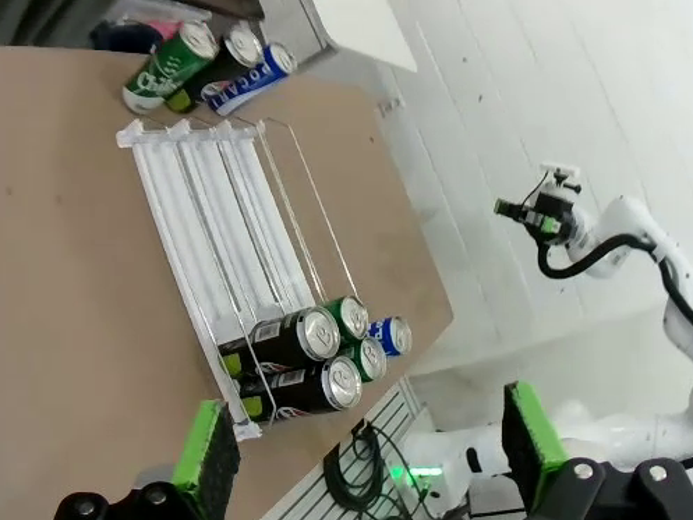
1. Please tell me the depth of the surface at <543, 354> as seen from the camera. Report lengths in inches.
Close to 77.6 in.
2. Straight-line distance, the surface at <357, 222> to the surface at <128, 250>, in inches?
It's about 18.8 in.
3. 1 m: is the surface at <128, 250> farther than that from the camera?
No
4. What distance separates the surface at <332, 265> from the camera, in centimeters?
80.7 cm from the camera.
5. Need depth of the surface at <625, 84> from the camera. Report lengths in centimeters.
It's 162.0 cm away.
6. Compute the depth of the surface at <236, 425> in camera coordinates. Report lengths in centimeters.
It's roughly 55.0 cm from the lens.
